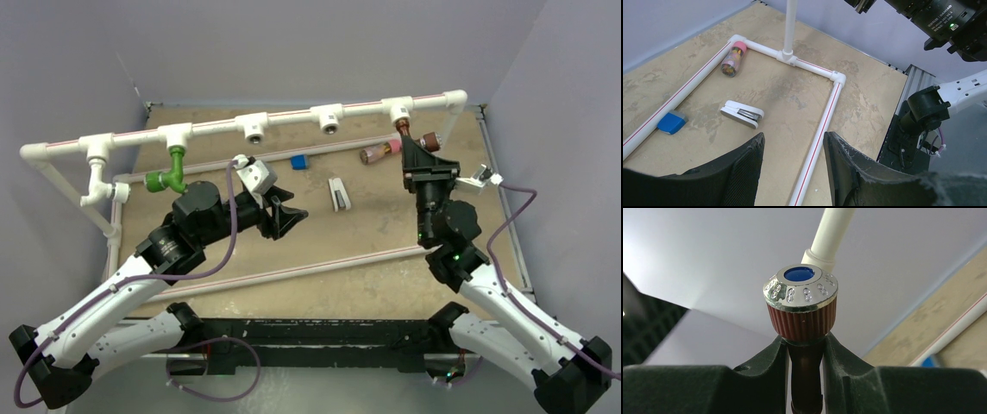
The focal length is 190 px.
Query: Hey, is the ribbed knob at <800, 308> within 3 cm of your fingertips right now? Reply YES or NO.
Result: NO.
